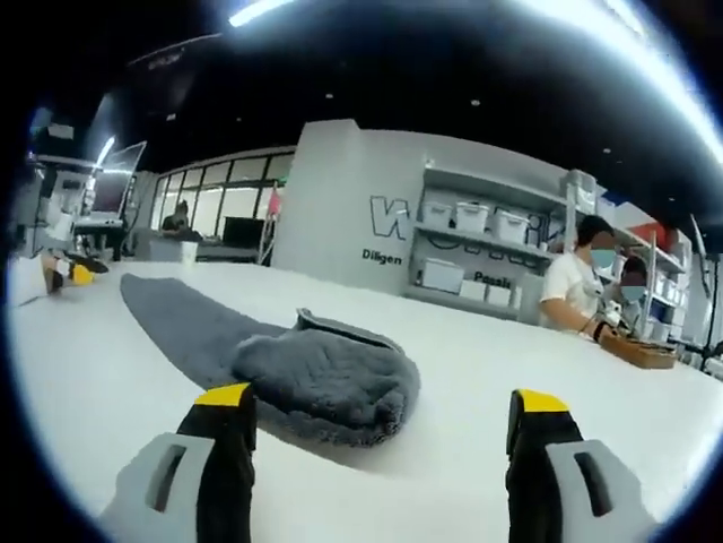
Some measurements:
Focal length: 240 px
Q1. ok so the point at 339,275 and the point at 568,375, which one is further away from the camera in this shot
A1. The point at 339,275.

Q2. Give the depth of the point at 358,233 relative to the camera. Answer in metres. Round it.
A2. 2.8 m.

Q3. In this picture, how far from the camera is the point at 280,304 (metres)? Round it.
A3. 0.5 m.

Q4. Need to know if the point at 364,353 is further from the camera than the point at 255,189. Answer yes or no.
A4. No.

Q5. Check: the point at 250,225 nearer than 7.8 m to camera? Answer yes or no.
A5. Yes.

